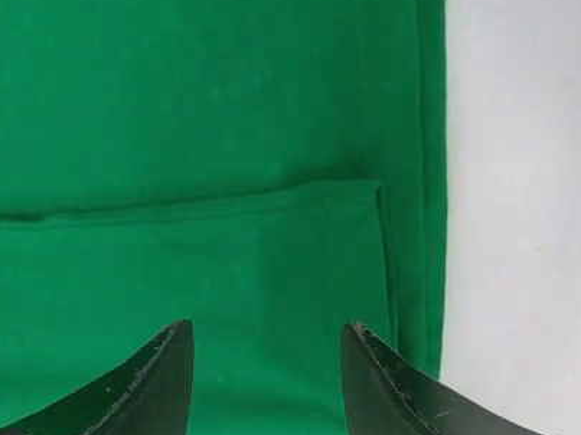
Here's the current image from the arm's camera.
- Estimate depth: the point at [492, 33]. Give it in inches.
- 6.9 in
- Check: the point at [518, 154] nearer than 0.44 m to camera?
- yes
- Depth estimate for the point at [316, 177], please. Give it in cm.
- 19.4 cm
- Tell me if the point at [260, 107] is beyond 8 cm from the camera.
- yes
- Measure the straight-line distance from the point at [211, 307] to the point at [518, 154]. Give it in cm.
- 11.9 cm
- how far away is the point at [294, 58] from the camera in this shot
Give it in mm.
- 191 mm
